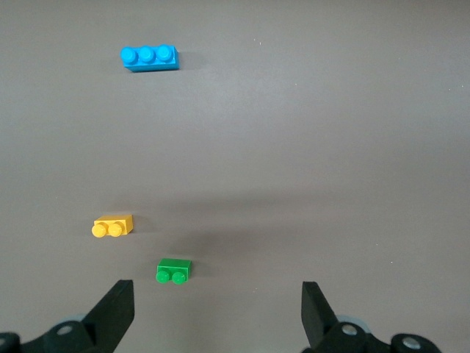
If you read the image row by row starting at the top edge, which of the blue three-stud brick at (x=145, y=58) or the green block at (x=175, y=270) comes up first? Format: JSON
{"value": "the blue three-stud brick"}
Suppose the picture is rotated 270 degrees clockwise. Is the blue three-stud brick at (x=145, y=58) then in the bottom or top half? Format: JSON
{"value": "bottom"}
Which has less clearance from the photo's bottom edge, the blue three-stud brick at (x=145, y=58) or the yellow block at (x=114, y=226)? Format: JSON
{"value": "the yellow block"}
